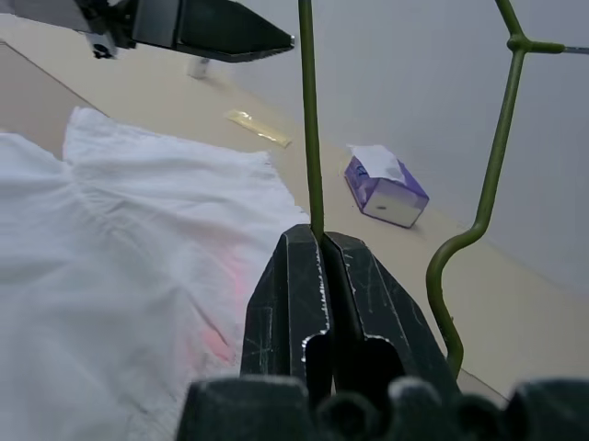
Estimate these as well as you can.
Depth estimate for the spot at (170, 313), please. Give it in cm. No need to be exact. 23 centimeters from the camera.
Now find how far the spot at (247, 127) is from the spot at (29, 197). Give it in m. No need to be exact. roughly 0.41 meters
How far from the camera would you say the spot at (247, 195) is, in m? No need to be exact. Depth: 0.43 meters.
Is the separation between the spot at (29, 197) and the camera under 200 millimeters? no
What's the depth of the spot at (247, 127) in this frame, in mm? Close to 630 millimeters.
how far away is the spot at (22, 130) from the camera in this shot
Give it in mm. Somewhere near 352 millimeters.
